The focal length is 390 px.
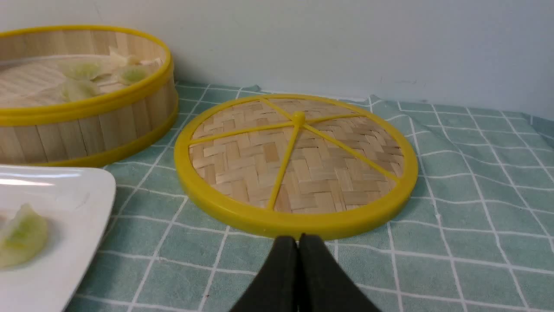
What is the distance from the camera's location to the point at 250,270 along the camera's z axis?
29.8 centimetres

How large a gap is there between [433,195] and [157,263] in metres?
0.26

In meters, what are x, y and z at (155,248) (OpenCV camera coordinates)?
(-0.103, 0.067, 0.311)

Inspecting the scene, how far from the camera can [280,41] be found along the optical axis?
539mm

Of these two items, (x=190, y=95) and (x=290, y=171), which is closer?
(x=290, y=171)

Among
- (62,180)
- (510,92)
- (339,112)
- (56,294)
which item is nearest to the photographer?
(56,294)

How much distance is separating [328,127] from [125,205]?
0.21 m

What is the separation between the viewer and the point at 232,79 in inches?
22.86

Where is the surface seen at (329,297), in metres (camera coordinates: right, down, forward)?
(0.009, 0.027, 0.080)

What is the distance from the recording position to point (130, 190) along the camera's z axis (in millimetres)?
366

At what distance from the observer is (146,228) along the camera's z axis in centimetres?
32.8

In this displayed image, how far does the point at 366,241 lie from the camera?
12.92 inches

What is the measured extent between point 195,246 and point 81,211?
10.4cm

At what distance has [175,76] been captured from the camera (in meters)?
0.59

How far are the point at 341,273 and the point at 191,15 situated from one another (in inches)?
20.11

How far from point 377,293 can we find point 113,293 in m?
0.19

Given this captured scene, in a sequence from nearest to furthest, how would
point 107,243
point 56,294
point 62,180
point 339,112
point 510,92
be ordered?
point 56,294 → point 107,243 → point 62,180 → point 339,112 → point 510,92

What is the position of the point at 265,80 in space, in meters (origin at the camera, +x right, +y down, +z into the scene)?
(-0.029, -0.121, 0.576)

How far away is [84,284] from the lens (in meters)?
0.28

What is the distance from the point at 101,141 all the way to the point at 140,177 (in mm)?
53

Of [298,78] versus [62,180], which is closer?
[62,180]

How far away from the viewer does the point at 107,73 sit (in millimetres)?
501

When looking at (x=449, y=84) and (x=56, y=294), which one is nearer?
(x=56, y=294)
